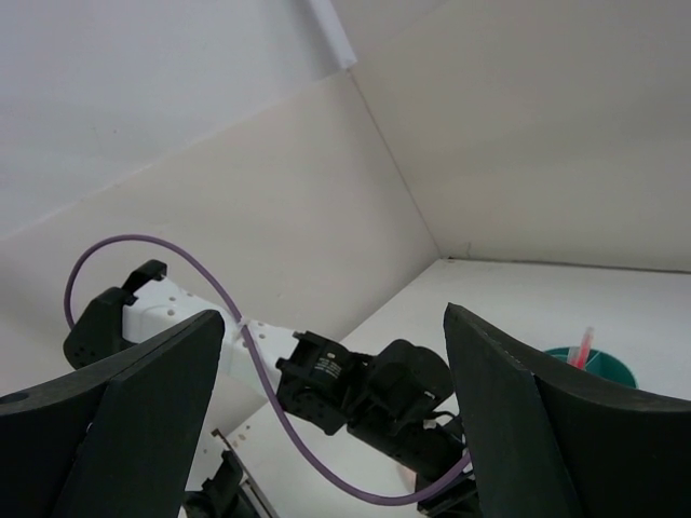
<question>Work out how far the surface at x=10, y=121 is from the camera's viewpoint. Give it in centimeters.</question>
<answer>Somewhere near 74.3 cm.</answer>
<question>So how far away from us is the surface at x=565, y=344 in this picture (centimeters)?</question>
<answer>67.3 cm.</answer>
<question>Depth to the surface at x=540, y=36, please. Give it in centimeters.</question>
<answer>It's about 67.7 cm away.</answer>
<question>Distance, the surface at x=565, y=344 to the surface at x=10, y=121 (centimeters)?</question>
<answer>About 101.6 cm.</answer>
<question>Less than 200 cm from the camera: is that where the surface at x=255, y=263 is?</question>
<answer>yes</answer>
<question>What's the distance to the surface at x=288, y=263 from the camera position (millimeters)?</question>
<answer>Its depth is about 996 mm.</answer>
